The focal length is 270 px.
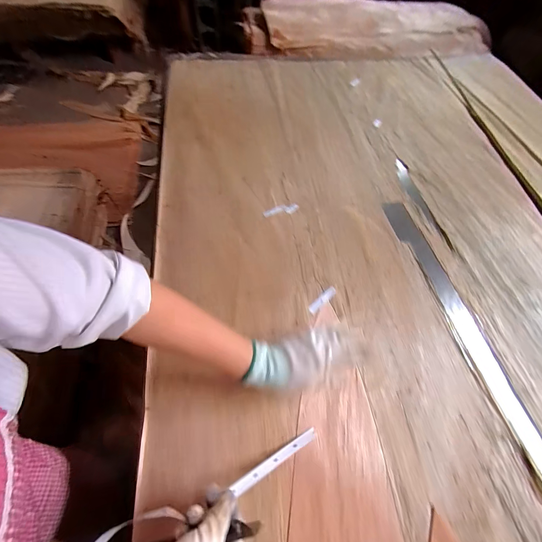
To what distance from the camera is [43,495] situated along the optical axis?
406mm

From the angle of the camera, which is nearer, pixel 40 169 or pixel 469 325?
pixel 469 325

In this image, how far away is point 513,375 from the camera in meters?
0.46

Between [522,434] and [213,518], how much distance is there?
46.7 centimetres

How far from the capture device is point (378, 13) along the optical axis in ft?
5.33

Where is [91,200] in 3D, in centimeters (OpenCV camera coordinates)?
(-83.7, -32.9, 127.3)

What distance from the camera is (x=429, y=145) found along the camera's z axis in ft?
2.71

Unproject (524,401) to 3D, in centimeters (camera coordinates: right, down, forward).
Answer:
(41.2, 21.2, 44.5)

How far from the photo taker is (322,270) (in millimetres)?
552

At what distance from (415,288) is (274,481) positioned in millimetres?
410

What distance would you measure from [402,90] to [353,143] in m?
0.55

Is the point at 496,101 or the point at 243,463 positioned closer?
the point at 243,463

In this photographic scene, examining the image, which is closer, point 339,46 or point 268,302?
point 268,302

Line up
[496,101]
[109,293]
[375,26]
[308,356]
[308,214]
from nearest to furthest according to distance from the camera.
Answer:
[109,293]
[308,356]
[308,214]
[496,101]
[375,26]

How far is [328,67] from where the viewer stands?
1.05 m

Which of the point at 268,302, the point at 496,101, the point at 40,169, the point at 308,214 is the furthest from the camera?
the point at 40,169

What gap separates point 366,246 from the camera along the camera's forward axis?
58.4cm

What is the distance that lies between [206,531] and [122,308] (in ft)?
0.85

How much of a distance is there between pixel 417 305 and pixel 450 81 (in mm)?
1052

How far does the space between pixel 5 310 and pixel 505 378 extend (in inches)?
26.01

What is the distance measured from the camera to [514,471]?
39.6 centimetres

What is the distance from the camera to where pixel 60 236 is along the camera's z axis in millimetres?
266

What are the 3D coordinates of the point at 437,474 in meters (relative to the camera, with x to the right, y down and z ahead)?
(0.237, 0.290, 0.389)
